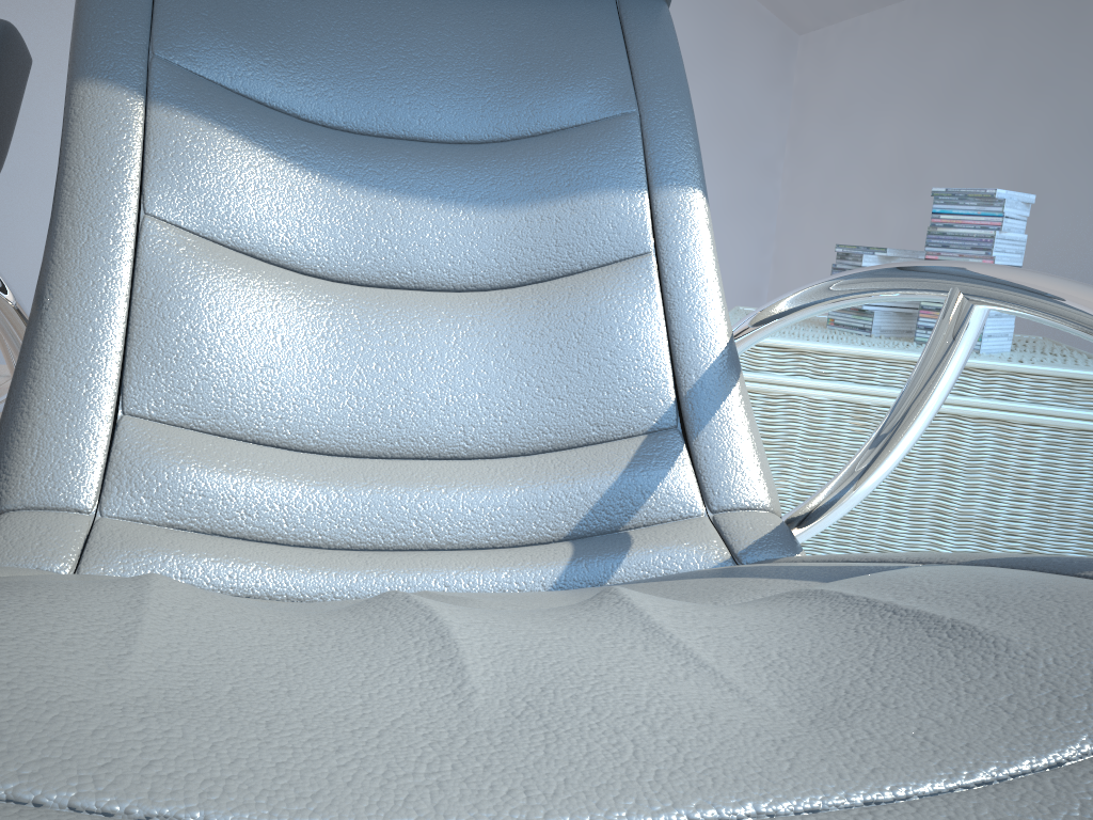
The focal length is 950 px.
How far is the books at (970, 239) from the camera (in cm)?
178.6
